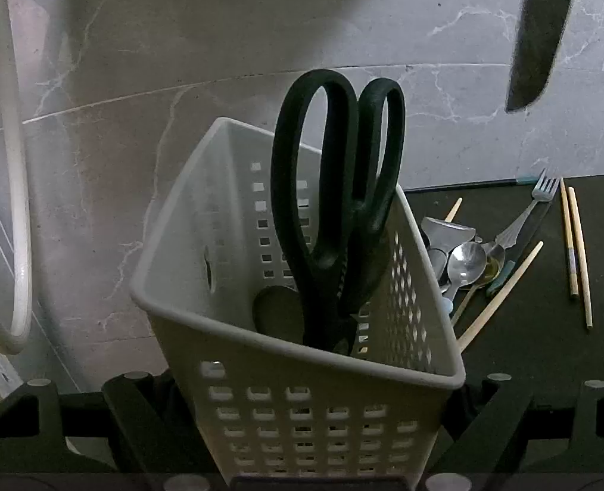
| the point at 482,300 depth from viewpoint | 0.316 m |
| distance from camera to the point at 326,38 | 0.363 m |
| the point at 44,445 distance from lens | 0.067 m |
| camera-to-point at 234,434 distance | 0.116 m |
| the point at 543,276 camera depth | 0.336 m |
